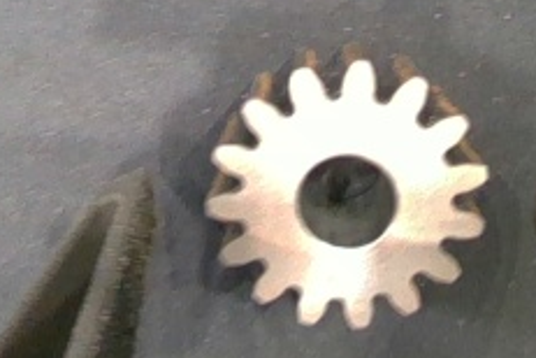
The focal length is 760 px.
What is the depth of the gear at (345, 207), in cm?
11.6
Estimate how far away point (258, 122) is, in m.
0.110
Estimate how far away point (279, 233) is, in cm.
11.4
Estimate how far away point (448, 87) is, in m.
0.128
